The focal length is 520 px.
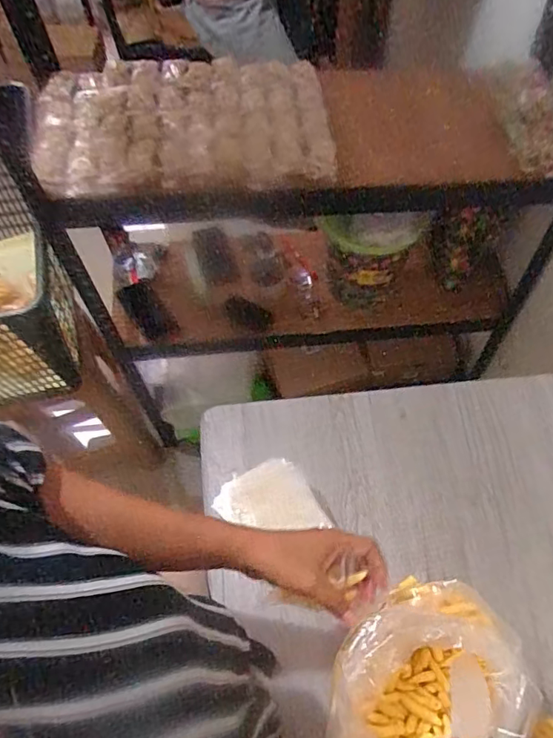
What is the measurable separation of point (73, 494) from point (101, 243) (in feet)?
2.496

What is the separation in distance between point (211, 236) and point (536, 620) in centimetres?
105.9

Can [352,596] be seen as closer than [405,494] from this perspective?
Yes

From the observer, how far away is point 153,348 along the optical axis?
1.228 m

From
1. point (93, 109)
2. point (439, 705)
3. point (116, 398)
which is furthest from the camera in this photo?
point (116, 398)

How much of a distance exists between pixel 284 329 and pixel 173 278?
0.932 ft

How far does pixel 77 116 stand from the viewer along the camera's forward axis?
979mm

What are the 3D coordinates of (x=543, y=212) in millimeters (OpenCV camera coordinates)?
(506, -276, 970)

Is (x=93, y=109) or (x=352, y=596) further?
(x=93, y=109)

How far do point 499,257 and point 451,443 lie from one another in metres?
0.522

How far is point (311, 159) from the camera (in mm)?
849

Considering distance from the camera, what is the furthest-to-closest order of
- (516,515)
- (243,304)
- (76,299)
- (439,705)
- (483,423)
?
1. (243,304)
2. (76,299)
3. (483,423)
4. (516,515)
5. (439,705)

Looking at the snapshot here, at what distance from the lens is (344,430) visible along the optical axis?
746 millimetres

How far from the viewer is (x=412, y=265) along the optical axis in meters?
1.119

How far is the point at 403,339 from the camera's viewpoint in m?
1.281

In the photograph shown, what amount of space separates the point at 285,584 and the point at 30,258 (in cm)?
118.0

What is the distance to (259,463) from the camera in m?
0.719

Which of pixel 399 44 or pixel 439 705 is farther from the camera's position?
pixel 399 44

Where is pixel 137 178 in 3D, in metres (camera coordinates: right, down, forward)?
(-0.198, -0.270, 0.883)

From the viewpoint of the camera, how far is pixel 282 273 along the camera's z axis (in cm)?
126.0

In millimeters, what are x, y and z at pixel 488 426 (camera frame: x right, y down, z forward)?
(321, 94, 735)

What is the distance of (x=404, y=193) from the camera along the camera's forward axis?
91.6 cm

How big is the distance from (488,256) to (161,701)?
985mm
